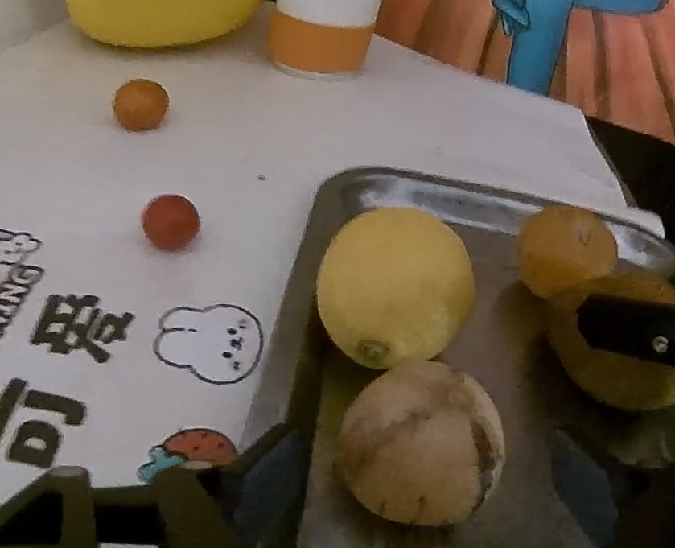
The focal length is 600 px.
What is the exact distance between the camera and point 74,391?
0.600ft

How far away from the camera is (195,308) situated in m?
0.22

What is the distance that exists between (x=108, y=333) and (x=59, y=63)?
277 millimetres

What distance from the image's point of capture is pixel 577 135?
1.496 ft

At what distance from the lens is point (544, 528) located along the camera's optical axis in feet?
0.56

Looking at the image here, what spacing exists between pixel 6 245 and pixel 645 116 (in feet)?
2.71

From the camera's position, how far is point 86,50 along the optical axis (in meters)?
0.41

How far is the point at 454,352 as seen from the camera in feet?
0.74

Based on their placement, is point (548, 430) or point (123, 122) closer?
point (548, 430)

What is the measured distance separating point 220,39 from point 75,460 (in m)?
0.39

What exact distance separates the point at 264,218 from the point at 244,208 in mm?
12

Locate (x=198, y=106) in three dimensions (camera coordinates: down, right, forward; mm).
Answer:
(-105, -90, 361)

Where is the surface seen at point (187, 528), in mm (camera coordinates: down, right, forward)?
(37, -23, 80)

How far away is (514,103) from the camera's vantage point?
48.1cm

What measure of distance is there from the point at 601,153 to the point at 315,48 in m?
0.24

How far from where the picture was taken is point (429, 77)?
48.0cm

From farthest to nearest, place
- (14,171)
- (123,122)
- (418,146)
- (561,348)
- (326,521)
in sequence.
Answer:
(418,146), (123,122), (14,171), (561,348), (326,521)

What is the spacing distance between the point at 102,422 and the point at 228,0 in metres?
0.33

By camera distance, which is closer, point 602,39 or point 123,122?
point 123,122

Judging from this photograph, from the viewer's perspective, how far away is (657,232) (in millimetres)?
321

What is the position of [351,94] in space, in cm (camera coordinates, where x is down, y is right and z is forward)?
(-12.9, 0.8, 41.8)

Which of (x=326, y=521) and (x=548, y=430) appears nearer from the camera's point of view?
(x=326, y=521)

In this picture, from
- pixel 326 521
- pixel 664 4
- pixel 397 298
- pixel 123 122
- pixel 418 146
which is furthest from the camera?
pixel 664 4
